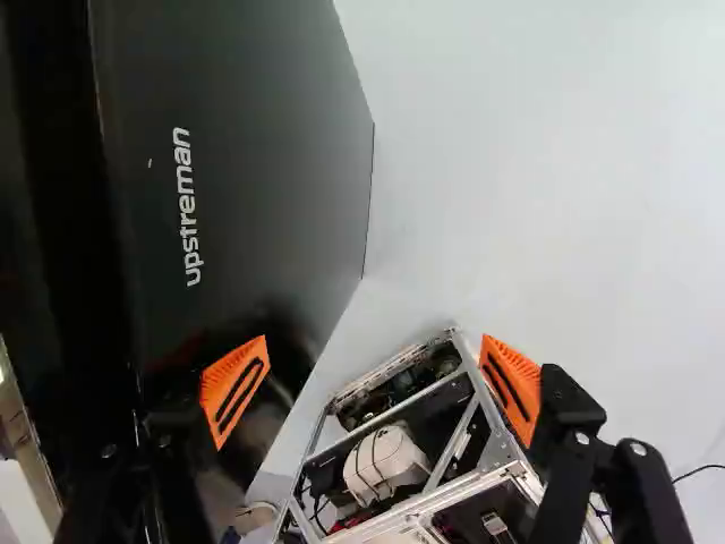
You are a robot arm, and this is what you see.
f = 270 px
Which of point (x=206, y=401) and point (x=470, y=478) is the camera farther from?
point (x=470, y=478)
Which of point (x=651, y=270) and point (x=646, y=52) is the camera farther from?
point (x=651, y=270)
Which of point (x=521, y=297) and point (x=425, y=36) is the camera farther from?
point (x=521, y=297)
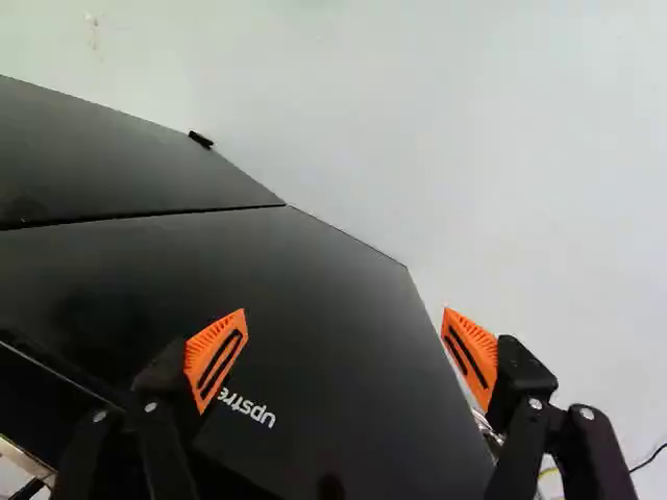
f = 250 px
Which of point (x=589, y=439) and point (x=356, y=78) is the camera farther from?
point (x=356, y=78)
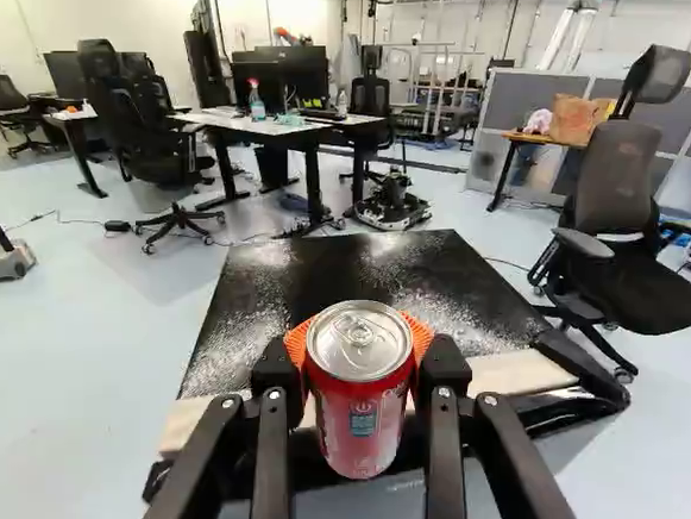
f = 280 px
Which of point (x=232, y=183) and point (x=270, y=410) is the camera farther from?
point (x=232, y=183)
